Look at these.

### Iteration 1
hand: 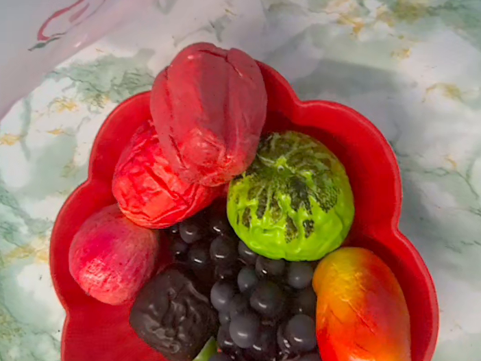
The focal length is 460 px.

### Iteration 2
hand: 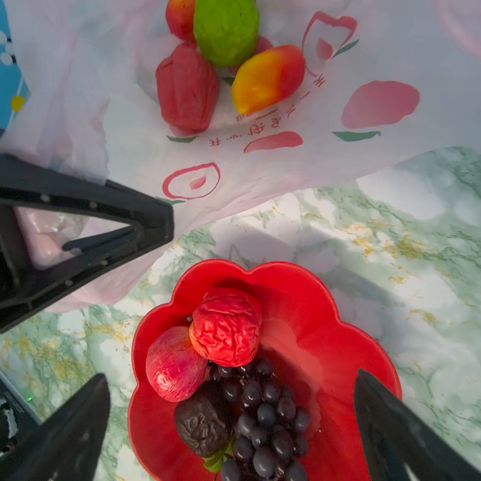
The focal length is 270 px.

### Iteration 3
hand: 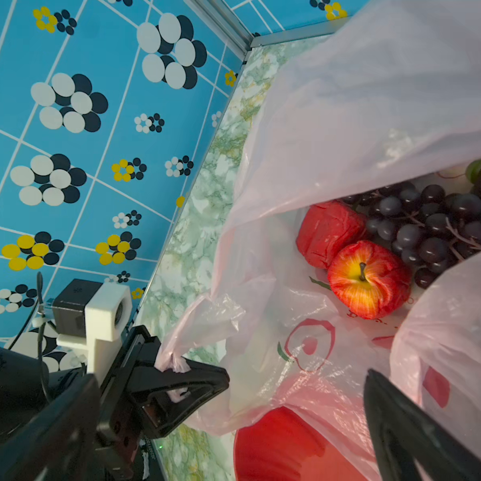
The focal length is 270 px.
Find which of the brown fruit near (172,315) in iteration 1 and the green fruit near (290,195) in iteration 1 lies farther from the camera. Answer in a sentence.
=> Between the brown fruit near (172,315) in iteration 1 and the green fruit near (290,195) in iteration 1, the more distant from the lens is the brown fruit.
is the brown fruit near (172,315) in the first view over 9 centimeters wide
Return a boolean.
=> false
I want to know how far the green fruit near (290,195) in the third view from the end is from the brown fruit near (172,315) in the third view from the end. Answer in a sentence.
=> The 3D distance between the green fruit near (290,195) in the third view from the end and the brown fruit near (172,315) in the third view from the end comes to 10.9 centimeters.
